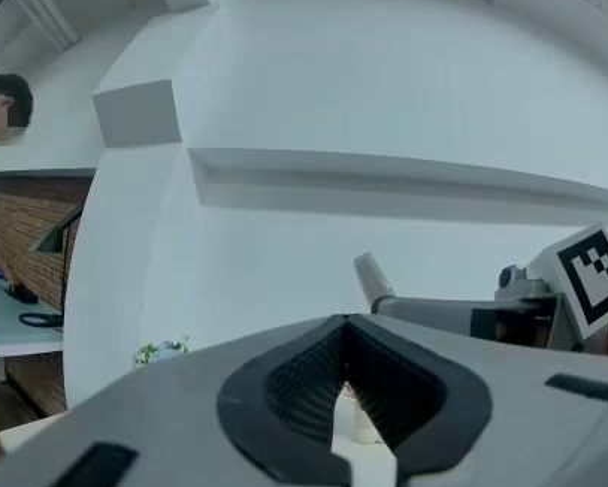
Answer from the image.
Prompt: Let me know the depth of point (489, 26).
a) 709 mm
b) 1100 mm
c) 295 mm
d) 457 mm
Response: a)

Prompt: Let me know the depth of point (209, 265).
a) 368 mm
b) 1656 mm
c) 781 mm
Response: c)

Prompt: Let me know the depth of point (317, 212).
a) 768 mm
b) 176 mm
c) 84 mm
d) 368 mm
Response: a)

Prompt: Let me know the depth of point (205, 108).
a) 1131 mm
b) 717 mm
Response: b)

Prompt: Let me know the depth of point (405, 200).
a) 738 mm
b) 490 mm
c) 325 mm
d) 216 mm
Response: a)

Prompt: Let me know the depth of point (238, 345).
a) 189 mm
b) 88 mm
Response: b)

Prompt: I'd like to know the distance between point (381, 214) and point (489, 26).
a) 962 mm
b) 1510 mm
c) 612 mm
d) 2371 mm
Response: b)

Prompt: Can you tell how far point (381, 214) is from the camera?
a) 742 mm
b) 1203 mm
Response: a)

